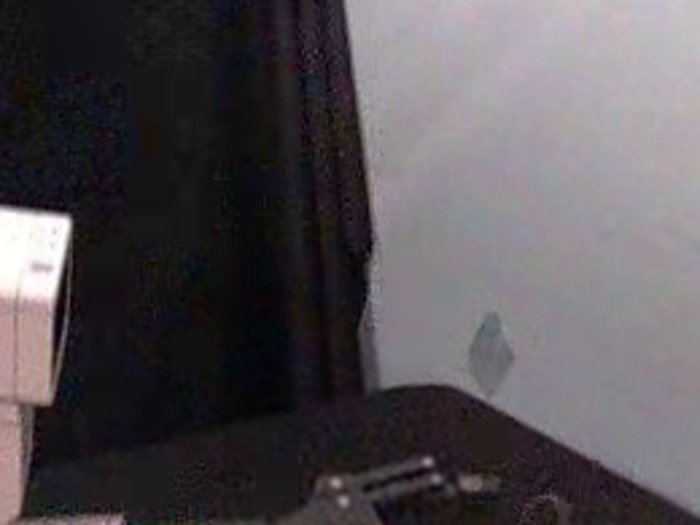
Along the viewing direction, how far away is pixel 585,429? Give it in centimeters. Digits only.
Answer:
77.5
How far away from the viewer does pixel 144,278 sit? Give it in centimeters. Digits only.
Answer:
96.0
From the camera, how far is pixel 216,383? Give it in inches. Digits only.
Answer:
39.6
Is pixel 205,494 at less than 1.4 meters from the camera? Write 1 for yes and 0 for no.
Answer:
1
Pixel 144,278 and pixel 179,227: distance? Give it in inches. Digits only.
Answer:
2.2
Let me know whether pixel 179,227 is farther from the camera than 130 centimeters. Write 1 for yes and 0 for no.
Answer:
0
